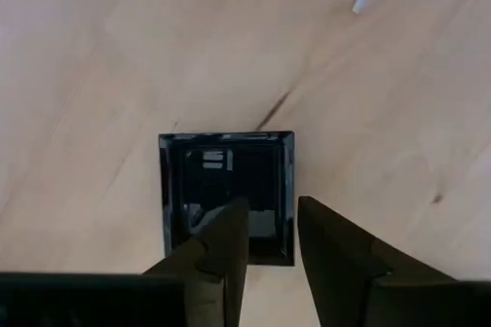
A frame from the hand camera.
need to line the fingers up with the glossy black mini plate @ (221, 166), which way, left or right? Left!
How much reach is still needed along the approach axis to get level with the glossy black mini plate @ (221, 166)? Around 42 mm to go.
